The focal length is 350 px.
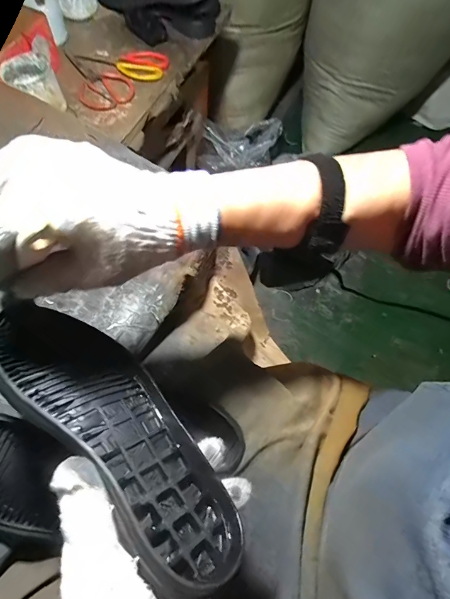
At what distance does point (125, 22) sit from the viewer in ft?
2.84

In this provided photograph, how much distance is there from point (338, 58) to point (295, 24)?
233 millimetres

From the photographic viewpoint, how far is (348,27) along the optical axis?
3.682 feet

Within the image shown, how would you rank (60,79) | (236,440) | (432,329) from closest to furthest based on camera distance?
(236,440) → (60,79) → (432,329)

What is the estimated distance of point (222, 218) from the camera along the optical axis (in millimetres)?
268

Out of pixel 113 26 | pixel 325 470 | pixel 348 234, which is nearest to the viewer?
pixel 348 234

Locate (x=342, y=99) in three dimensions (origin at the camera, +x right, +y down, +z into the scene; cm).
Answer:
(40.9, -69.3, 128.1)

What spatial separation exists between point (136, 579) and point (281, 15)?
1543mm

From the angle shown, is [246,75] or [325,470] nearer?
[325,470]

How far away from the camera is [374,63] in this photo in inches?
44.09

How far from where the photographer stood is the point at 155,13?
2.943ft

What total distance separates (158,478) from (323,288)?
3.155ft

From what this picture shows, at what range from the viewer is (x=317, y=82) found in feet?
4.36

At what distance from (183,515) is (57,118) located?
0.67 meters

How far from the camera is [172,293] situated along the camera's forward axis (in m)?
0.48

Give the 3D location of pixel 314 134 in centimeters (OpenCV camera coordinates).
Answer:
(34.7, -63.5, 141.5)

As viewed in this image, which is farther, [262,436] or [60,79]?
[60,79]

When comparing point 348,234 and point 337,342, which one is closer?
point 348,234

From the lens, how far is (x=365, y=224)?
296mm

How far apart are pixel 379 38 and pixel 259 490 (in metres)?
1.27

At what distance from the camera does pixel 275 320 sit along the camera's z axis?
3.436ft

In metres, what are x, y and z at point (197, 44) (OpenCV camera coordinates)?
(-0.064, -0.593, 0.855)

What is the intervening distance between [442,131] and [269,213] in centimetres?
165.5
